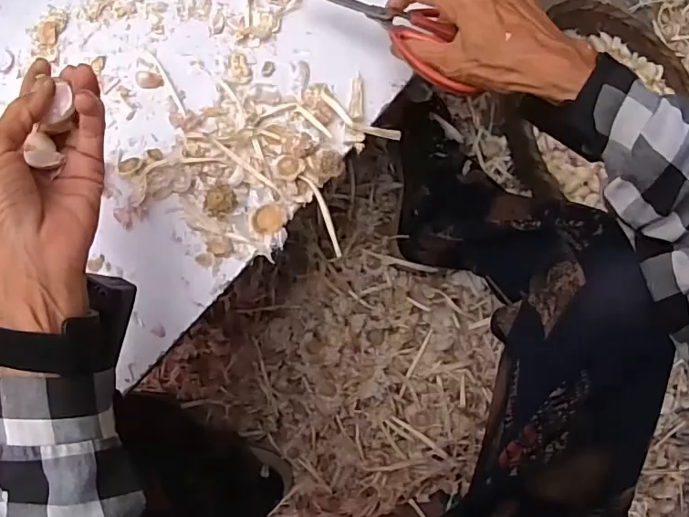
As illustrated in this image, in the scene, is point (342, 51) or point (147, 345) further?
point (342, 51)

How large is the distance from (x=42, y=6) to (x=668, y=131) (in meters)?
0.49

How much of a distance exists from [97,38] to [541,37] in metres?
0.35

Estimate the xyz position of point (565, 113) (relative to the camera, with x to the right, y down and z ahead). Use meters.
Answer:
(0.138, -0.083, 0.319)

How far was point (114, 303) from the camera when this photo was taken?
304mm

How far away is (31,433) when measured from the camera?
0.784ft

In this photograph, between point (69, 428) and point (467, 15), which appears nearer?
point (69, 428)

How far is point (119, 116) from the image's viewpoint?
16.01 inches

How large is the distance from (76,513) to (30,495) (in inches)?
0.98

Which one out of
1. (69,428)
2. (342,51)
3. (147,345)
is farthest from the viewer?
(342,51)

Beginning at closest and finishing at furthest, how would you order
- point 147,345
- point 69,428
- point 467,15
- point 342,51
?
point 69,428 → point 467,15 → point 147,345 → point 342,51

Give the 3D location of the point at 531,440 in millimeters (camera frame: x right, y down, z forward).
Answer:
(136, 133, 374)

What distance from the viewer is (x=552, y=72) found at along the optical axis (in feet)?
1.04

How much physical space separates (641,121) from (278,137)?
259 mm

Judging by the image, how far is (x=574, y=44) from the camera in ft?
1.06

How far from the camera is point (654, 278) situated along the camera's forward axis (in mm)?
312

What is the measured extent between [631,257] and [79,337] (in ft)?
1.06

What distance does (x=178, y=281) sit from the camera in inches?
15.84

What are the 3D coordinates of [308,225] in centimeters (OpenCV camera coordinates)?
(-4.5, -4.0, 69.5)

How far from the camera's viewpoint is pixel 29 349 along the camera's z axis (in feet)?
0.81

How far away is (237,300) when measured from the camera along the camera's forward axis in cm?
66.6

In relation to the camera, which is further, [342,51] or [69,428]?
[342,51]

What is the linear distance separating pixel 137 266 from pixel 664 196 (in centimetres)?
36.0
